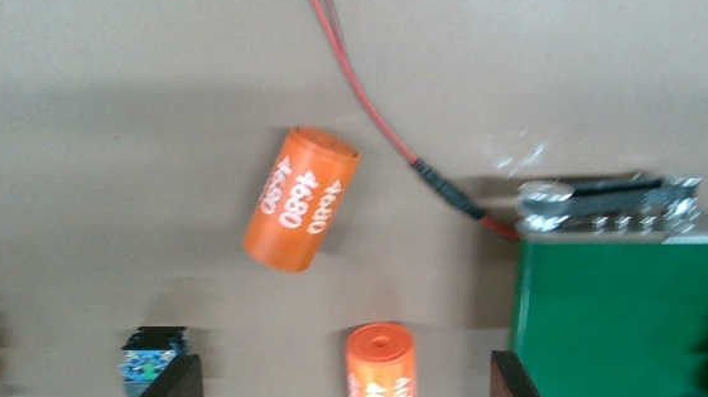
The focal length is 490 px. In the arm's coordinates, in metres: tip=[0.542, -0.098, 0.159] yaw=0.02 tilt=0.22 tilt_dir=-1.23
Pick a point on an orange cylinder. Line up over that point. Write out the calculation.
Orange cylinder: pixel (316, 164)
Spot straight below the gripper: (345, 199)
Error right in the image ≈ -0.015 m
Error up in the image ≈ 0.036 m
Image right, in the arm's axes = (cos(yaw), sin(yaw)) = (cos(0.02), sin(0.02)) = (1.000, 0.020)
Image up, in the arm's axes = (-sin(yaw), cos(yaw)) = (-0.020, 1.000)
Move = error right × image right + error up × image up = -0.015 × (1.000, 0.020) + 0.036 × (-0.020, 1.000) = (-0.016, 0.036) m
Goal = tip + move = (0.542, -0.098) + (-0.016, 0.036) = (0.526, -0.062) m
Length of the move = √((-0.016)² + 0.036²) = 0.039 m
Already lined up (within 0.02 m)? 0.039 ≥ 0.02, so no
